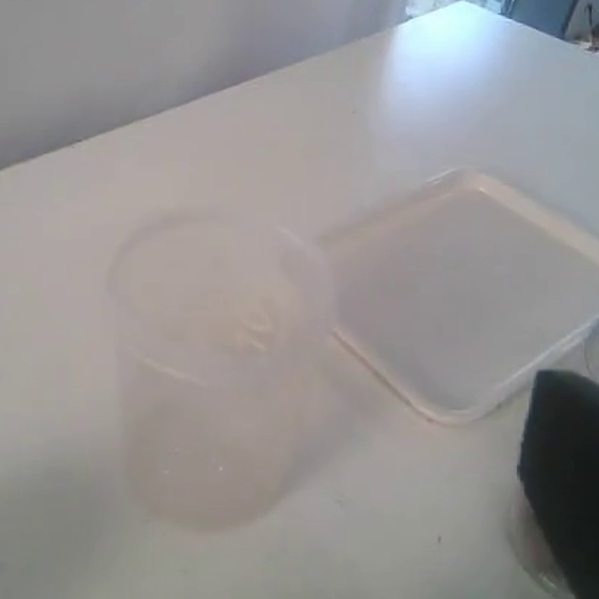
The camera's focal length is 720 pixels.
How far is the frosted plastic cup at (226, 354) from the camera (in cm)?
36.3
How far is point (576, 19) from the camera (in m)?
2.215
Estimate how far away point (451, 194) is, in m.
0.596
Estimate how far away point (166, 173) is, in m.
0.600
